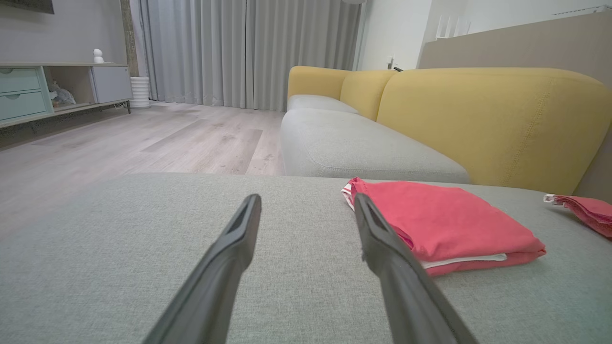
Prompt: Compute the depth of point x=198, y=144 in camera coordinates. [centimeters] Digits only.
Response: 175.1

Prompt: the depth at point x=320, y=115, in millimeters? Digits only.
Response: 1235

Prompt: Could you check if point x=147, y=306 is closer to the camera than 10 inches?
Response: Yep

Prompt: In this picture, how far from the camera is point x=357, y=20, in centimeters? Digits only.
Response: 326.5

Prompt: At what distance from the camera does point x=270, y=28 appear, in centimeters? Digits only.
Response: 320.2

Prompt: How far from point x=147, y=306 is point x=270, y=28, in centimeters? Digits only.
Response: 377.3

